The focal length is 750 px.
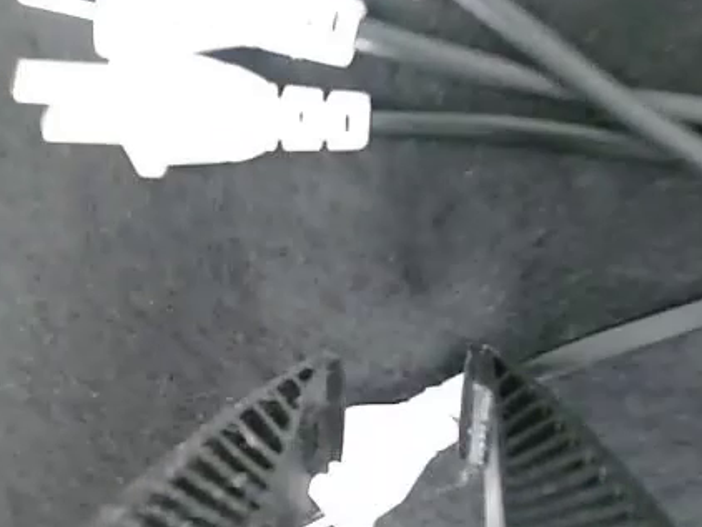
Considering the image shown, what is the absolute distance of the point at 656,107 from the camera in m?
0.110

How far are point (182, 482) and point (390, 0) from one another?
7.6cm

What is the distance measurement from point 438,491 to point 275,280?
0.167ft

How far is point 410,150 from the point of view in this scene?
0.402 ft

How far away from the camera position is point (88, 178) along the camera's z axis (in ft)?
0.453

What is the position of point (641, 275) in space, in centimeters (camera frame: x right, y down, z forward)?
(4.7, 0.2, 11.9)

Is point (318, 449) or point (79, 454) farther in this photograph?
point (79, 454)

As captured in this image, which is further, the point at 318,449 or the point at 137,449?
the point at 137,449

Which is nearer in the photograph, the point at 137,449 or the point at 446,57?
the point at 446,57

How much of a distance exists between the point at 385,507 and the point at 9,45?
0.106 meters

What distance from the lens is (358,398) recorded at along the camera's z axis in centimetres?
13.9

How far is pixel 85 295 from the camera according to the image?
5.75 inches

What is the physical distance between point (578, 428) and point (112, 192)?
0.089 meters

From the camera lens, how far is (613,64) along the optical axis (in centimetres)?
11.1

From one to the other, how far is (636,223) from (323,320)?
5.6 cm

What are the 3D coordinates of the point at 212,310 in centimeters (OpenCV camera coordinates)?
(-2.5, 0.9, 14.1)

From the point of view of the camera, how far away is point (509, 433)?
0.107 m

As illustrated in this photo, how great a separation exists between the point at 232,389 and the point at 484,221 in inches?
2.32

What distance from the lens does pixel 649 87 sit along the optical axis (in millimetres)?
110

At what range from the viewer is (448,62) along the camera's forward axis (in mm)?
116

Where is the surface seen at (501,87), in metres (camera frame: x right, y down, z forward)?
(0.023, -0.027, 0.115)
